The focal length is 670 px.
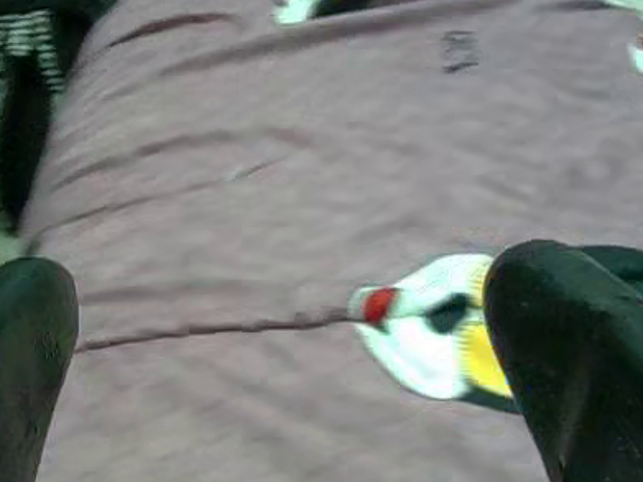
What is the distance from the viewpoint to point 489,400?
263 millimetres

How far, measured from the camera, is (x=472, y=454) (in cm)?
24.0

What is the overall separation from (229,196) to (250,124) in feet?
0.285

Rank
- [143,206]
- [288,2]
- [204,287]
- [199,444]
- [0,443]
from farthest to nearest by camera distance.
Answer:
1. [288,2]
2. [143,206]
3. [204,287]
4. [199,444]
5. [0,443]

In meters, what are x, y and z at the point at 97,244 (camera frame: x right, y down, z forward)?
(-0.128, 0.002, 0.373)

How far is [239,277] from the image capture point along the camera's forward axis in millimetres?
326

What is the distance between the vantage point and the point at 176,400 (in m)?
0.265

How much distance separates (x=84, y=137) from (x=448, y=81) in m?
0.269

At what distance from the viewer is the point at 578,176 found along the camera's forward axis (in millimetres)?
388

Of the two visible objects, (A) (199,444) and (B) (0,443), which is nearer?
(B) (0,443)

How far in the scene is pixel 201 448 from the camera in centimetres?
24.5

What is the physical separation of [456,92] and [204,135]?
17.7cm

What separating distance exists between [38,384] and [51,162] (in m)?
0.441

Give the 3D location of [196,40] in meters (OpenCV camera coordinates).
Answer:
(-0.117, -0.187, 0.617)

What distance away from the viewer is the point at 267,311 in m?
0.303

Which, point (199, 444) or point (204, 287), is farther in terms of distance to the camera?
point (204, 287)

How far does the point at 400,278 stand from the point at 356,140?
140 mm

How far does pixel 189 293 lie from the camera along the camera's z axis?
1.053 ft

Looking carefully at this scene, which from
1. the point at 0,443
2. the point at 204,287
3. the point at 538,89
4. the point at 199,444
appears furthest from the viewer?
the point at 538,89

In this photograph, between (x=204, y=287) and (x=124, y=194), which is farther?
(x=124, y=194)

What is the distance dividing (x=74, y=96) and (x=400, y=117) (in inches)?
11.92

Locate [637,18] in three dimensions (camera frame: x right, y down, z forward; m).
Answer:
(0.259, -0.184, 0.589)

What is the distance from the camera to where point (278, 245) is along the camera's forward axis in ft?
1.129
